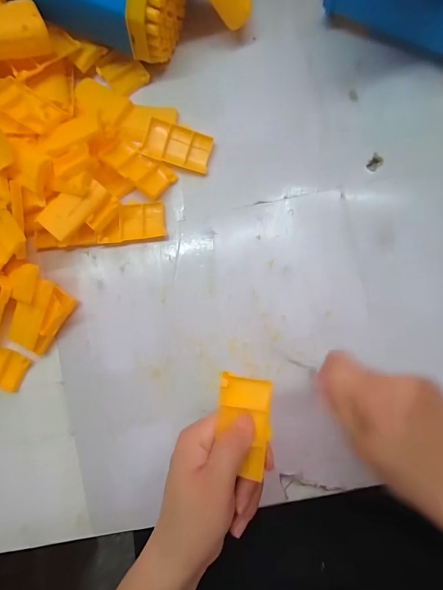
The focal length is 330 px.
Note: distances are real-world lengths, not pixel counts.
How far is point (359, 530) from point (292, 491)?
0.697 ft

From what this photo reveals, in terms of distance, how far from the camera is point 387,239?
296 mm

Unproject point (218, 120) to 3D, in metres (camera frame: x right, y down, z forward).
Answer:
(-0.003, -0.172, 0.326)

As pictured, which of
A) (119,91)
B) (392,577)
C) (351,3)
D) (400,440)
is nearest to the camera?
(400,440)

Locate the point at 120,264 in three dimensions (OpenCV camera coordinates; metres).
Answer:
(-0.099, -0.030, 0.322)

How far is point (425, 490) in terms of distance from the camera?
197mm

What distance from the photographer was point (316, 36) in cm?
31.6

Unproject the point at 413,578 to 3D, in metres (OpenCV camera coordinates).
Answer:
(0.219, 0.326, 0.374)

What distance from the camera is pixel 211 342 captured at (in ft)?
1.013

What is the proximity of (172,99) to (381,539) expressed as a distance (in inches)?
21.99

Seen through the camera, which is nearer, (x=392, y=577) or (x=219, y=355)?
(x=219, y=355)

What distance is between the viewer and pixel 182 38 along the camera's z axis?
0.327 m

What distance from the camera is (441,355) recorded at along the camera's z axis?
0.289m

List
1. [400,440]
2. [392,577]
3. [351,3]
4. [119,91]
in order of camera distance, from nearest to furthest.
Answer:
1. [400,440]
2. [351,3]
3. [119,91]
4. [392,577]

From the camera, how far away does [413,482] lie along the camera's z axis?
200 millimetres

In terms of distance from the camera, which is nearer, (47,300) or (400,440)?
(400,440)

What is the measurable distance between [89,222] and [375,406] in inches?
10.83

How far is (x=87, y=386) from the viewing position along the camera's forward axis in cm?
31.4

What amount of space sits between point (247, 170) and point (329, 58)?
13.0 cm

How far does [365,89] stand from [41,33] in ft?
0.945

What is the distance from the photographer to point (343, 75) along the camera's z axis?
0.311m

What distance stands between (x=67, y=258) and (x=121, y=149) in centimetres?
11.8
